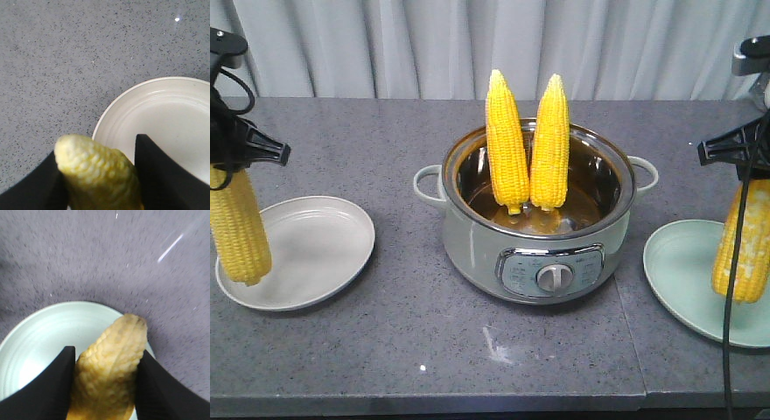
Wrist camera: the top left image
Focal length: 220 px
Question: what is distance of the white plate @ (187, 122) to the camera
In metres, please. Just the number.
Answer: 0.27

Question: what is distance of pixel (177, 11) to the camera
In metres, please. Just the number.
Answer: 0.31

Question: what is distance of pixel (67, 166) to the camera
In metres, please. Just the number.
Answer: 0.09

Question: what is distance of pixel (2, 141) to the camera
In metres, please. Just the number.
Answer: 0.34

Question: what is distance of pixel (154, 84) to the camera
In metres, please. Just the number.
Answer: 0.27

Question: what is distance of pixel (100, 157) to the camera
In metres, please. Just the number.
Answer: 0.10

